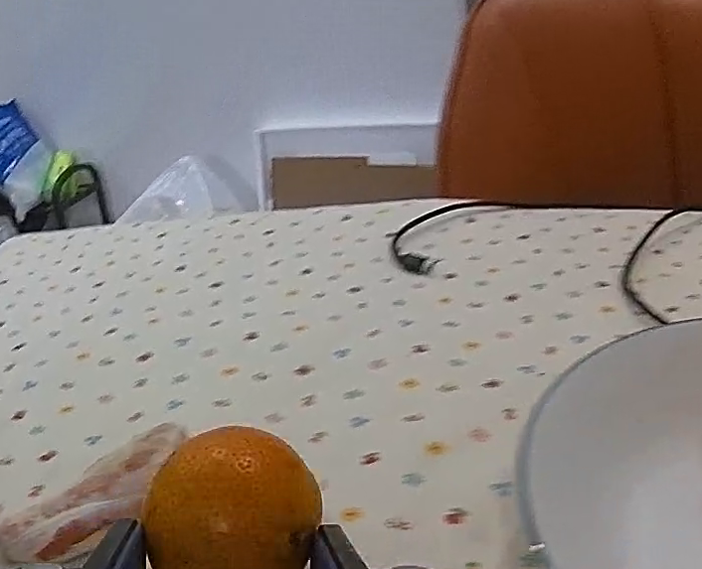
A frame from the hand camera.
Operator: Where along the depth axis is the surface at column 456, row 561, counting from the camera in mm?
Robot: 230 mm
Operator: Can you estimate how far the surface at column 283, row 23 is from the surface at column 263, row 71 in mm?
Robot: 130 mm
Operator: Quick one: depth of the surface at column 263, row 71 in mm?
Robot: 1742 mm
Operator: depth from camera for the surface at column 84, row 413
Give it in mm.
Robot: 333 mm
